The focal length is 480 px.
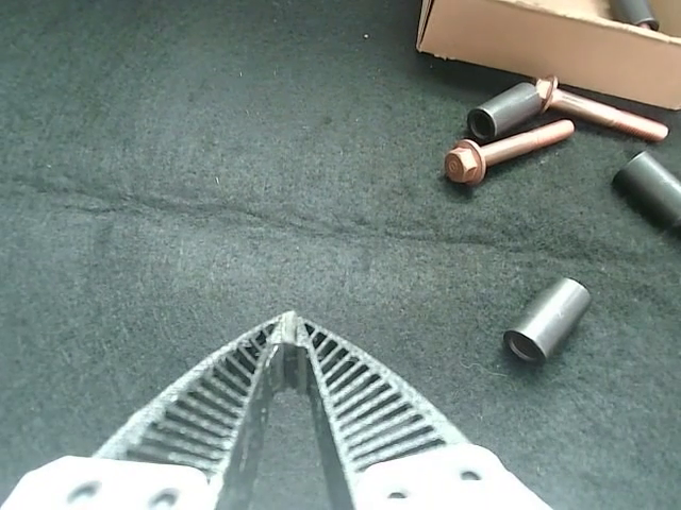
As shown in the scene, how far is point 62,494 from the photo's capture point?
2.75 inches

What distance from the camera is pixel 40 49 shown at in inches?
8.96

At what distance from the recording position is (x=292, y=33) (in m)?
0.252

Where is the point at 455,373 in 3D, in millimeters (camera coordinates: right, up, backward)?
(42, -44, -177)

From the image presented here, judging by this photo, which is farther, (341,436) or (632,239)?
(632,239)

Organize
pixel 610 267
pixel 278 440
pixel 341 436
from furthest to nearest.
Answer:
pixel 610 267 > pixel 278 440 > pixel 341 436

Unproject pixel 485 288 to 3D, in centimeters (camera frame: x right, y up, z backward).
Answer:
(5.9, -1.4, -19.5)

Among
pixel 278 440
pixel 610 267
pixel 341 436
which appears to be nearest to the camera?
pixel 341 436

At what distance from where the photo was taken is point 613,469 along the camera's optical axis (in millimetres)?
168

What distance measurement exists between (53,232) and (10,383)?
2.27 inches

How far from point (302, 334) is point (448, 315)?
0.084 m

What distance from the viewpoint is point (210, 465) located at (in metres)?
0.082

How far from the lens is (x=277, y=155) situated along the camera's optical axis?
214mm

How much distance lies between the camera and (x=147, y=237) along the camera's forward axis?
18.9 centimetres

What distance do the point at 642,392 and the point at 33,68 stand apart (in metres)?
0.294

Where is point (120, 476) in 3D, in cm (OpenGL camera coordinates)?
(-3.4, -3.4, -7.3)

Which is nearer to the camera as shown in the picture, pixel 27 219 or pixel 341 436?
pixel 341 436

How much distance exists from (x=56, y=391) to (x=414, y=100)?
0.642ft

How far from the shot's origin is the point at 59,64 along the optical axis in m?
0.224

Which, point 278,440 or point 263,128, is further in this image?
point 263,128

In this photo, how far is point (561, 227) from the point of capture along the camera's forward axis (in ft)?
0.700

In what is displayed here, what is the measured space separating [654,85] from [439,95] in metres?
0.112

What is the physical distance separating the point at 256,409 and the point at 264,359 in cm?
1.3
